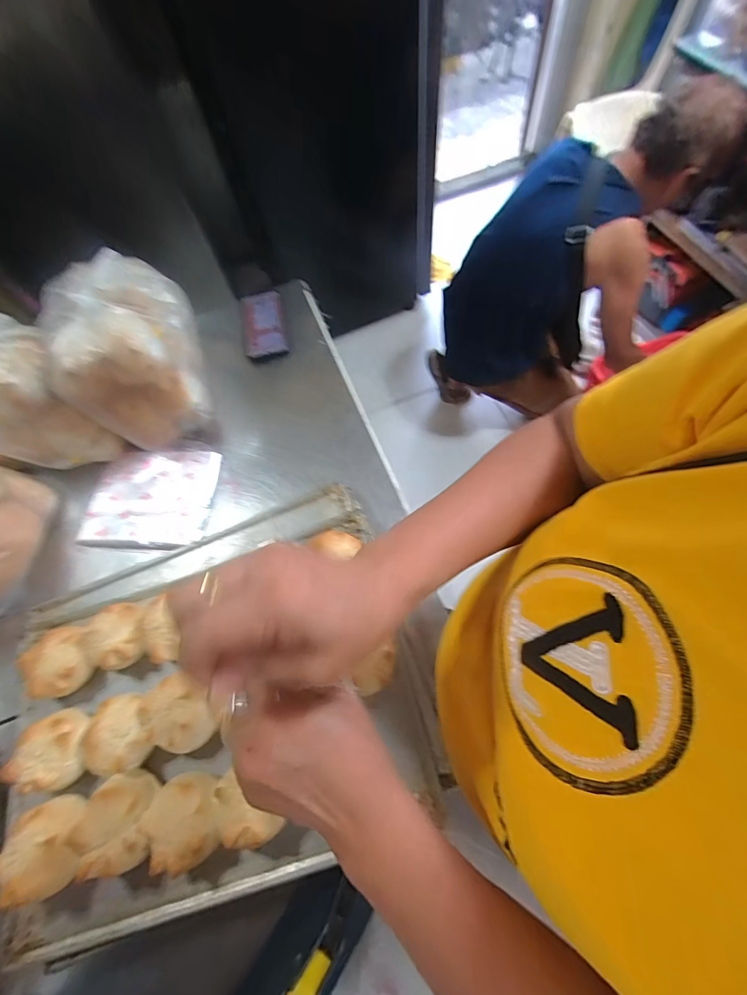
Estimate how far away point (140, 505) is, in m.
0.60
